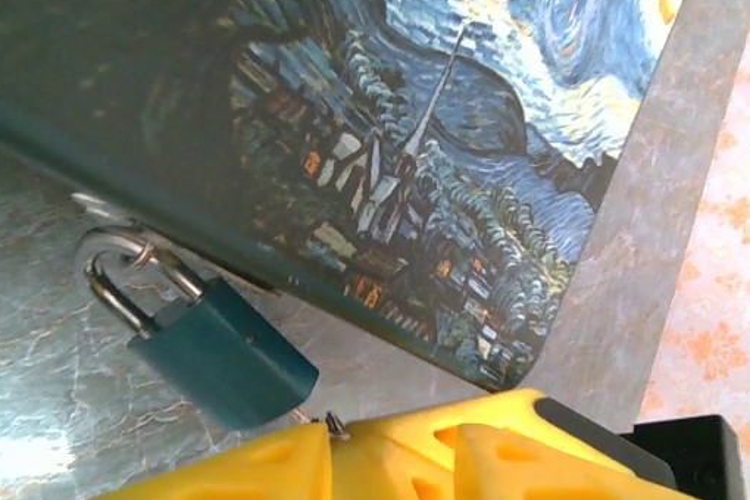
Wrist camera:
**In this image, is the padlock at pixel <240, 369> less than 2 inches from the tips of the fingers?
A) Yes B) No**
A

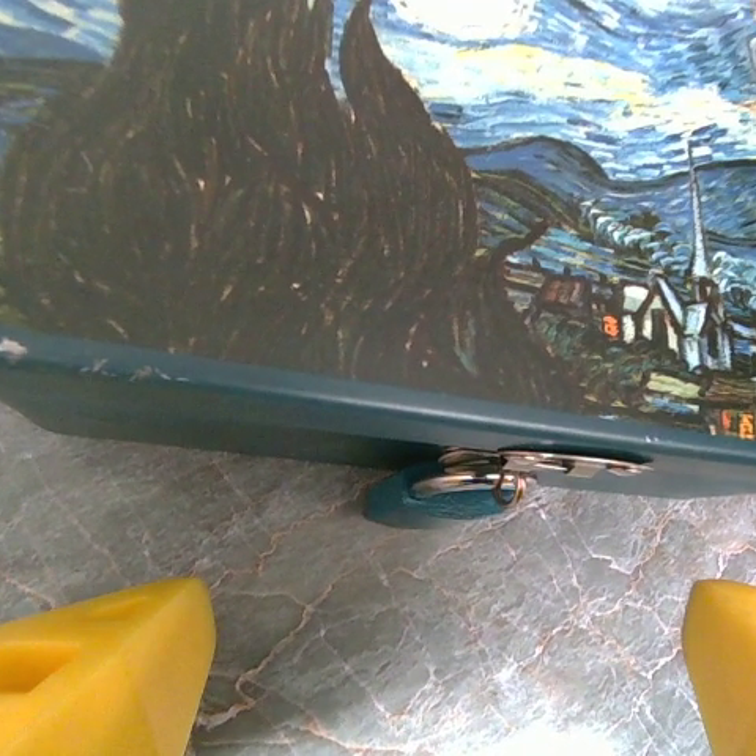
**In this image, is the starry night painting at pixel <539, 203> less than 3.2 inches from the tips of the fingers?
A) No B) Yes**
B

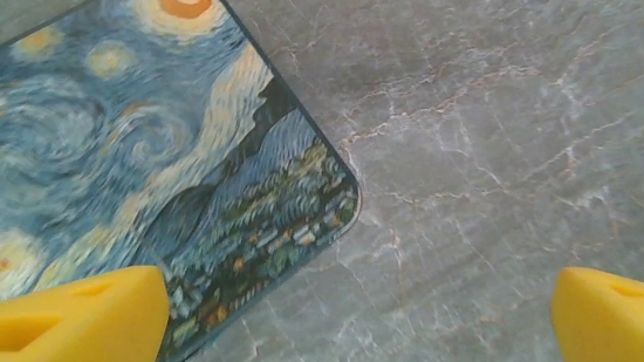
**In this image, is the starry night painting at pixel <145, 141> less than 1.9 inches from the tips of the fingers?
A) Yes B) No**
B

